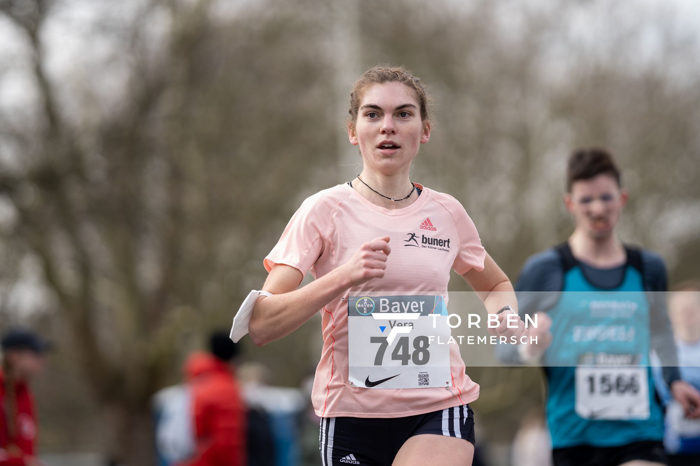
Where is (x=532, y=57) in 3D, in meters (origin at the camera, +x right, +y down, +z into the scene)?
(4.17, -4.01, 39.38)

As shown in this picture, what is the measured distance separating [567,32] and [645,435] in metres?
30.9

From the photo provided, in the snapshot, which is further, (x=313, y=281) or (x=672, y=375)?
(x=672, y=375)

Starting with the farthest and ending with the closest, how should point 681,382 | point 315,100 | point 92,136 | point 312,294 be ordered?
point 315,100 > point 92,136 > point 681,382 > point 312,294

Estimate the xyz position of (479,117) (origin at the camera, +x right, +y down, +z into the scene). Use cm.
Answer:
(305, -272, 4063)

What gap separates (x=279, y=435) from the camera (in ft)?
71.6

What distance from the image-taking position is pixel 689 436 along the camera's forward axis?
39.6 feet

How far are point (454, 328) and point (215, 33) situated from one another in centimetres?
2496

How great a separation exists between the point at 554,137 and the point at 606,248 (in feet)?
106

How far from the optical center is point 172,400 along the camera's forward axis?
15.3 meters

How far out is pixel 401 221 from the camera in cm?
599

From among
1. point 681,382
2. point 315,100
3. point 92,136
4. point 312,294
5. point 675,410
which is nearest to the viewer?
point 312,294

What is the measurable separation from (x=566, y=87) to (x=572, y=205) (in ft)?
103

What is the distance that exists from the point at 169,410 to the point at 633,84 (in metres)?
27.0

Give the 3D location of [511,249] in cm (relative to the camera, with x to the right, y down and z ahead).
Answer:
(381, 38, 4066)

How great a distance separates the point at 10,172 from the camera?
2547 centimetres

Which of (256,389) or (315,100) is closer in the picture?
(256,389)

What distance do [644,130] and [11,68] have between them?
19.9 metres

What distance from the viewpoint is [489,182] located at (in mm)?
40783

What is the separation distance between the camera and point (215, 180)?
33.6 metres

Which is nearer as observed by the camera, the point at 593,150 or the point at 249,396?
the point at 593,150

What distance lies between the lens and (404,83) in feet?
20.1

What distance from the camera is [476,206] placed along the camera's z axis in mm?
39689
